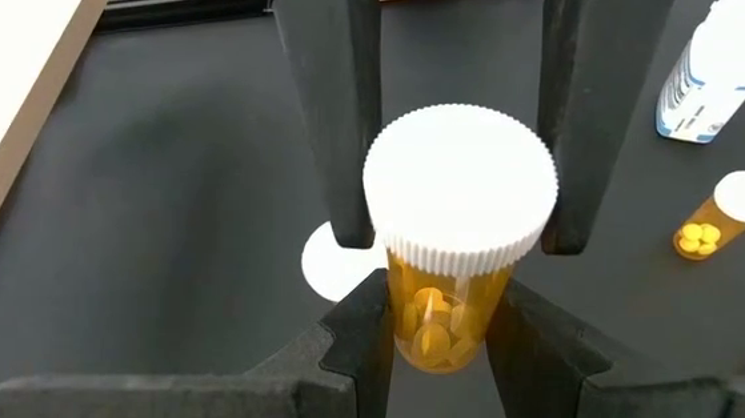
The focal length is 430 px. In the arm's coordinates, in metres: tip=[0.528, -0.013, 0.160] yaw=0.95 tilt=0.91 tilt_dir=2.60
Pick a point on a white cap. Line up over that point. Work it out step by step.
White cap: at (460, 169)
Spot straight below the gripper: (436, 295)
Gap right in the image ≈ 0.005 m
Gap up in the image ≈ -0.004 m
Image right, in the arm's axes = (cos(yaw), sin(yaw)) = (cos(0.95), sin(0.95)) = (0.582, 0.813)
Image up, in the arm's axes = (-sin(yaw), cos(yaw)) = (-0.813, 0.582)
Move = gap right × image right + gap up × image up = 0.005 × (0.582, 0.813) + (-0.004) × (-0.813, 0.582) = (0.006, 0.002) m
New position = tip + move = (0.528, -0.013) + (0.006, 0.002) = (0.534, -0.011) m
Distance to move = √(0.006² + 0.002²) = 0.006 m
Lined up before moving (within 0.02 m)? 0.006 < 0.02, so yes
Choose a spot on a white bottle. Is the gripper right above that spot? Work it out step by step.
White bottle: at (744, 29)
Spot straight below the gripper: (436, 295)
Gap right in the image ≈ 0.176 m
Gap up in the image ≈ 0.171 m
Image right, in the arm's axes = (cos(yaw), sin(yaw)) = (cos(0.95), sin(0.95)) = (0.582, 0.813)
Image up, in the arm's axes = (-sin(yaw), cos(yaw)) = (-0.813, 0.582)
Move = gap right × image right + gap up × image up = 0.176 × (0.582, 0.813) + 0.171 × (-0.813, 0.582) = (-0.037, 0.243) m
New position = tip + move = (0.528, -0.013) + (-0.037, 0.243) = (0.491, 0.230) m
Distance to move = √((-0.037)² + 0.243²) = 0.246 m
Lined up (within 0.02 m)? 0.246 ≥ 0.02, so no
